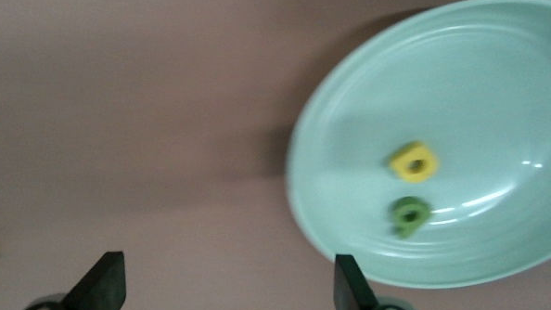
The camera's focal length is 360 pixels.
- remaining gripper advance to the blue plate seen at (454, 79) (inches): 2.0
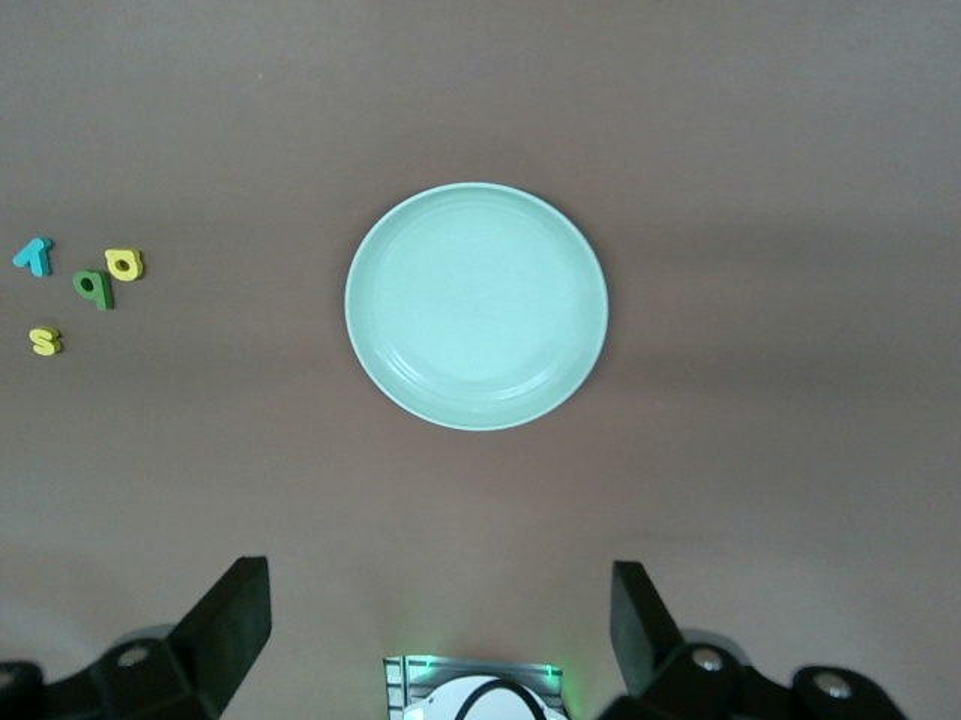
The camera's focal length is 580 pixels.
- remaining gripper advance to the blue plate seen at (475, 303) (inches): 11.9
